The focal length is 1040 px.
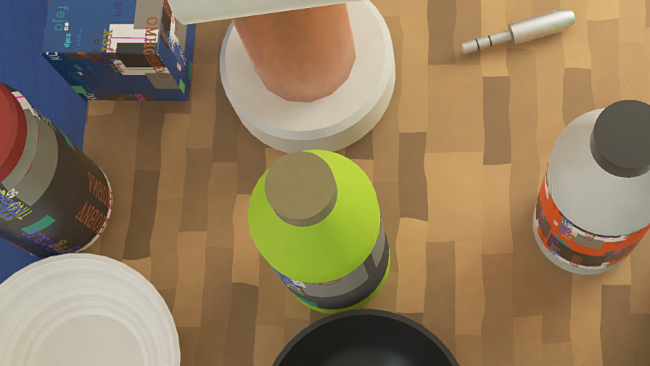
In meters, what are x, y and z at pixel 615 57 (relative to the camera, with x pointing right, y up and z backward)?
(0.167, 0.072, -0.597)

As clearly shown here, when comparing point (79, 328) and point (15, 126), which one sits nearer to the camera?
point (15, 126)

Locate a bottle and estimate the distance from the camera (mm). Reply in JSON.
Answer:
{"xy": [321, 229], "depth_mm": 455}

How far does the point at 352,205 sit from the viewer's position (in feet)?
1.52

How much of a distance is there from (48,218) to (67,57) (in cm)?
9.1

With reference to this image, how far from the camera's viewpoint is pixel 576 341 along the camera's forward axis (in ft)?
1.82

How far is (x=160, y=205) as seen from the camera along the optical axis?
60.3 centimetres

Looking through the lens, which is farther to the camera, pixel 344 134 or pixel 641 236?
pixel 344 134

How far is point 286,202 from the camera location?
0.44m

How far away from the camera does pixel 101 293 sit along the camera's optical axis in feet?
1.90

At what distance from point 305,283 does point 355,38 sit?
158mm

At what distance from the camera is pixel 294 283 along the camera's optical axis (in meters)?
0.50

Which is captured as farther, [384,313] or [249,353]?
[249,353]

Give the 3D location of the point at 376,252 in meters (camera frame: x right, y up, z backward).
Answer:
(0.025, -0.034, -0.505)

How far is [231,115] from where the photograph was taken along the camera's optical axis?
613 mm

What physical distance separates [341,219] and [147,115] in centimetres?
20.4

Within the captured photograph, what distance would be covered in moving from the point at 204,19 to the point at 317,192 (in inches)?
3.56

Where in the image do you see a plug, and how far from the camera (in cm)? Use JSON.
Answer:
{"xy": [525, 30], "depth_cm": 59.4}

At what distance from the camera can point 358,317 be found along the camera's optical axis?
53.7cm
